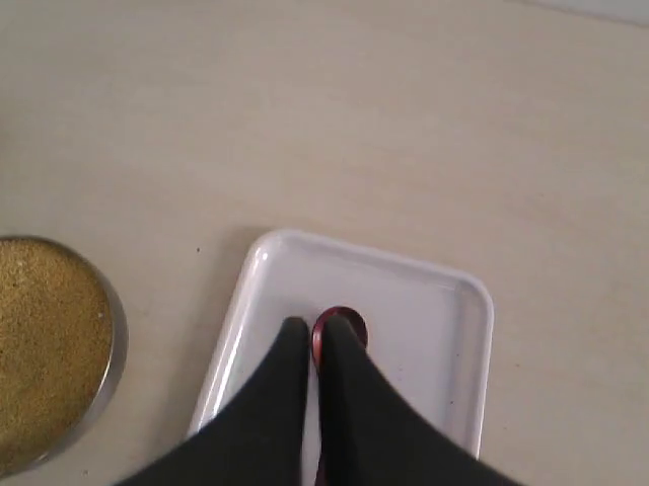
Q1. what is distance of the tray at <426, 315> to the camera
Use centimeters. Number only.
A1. 39.9

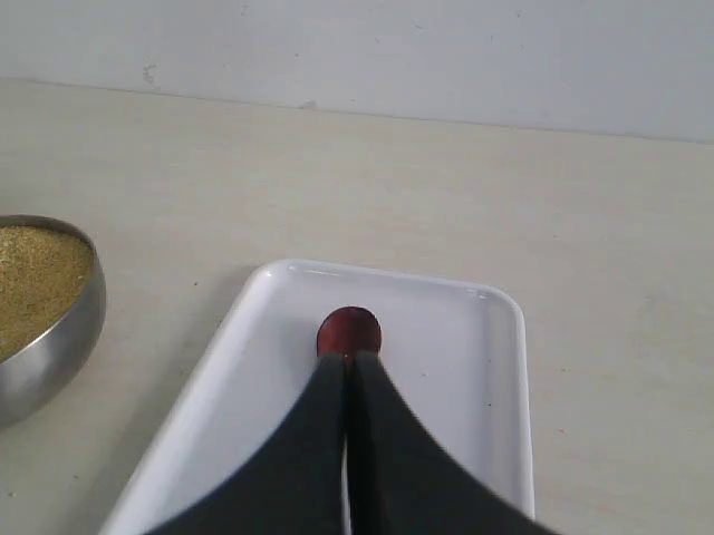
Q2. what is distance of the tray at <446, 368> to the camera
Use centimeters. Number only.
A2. 35.1

